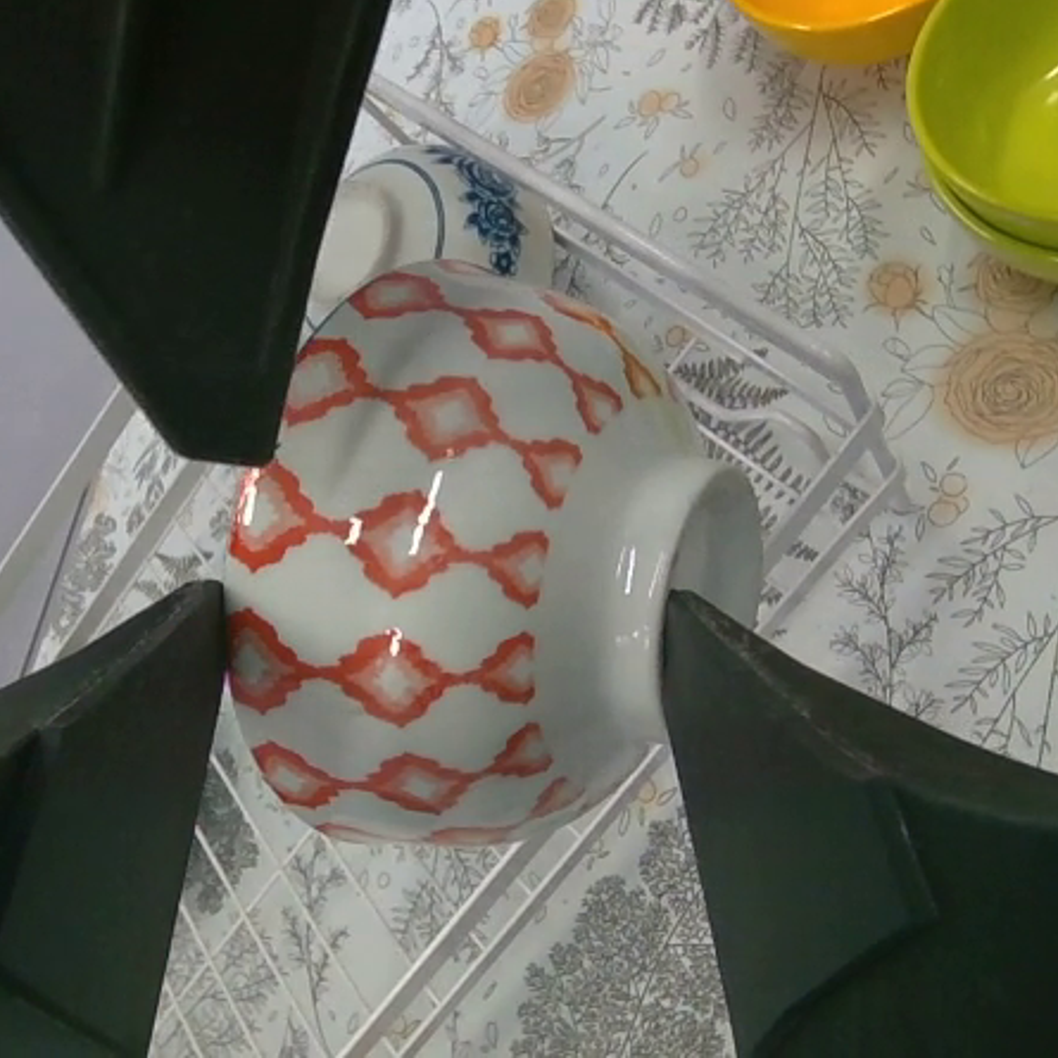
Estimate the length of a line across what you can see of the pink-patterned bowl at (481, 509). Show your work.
Actual span ≈ 9.6 cm
Opposite edges: (286, 801), (631, 347)
Span in pixels = sqrt((631 - 286)^2 + (801 - 347)^2) = 570 px
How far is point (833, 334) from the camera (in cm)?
35.1
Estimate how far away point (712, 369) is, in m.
0.37
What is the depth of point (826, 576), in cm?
33.1
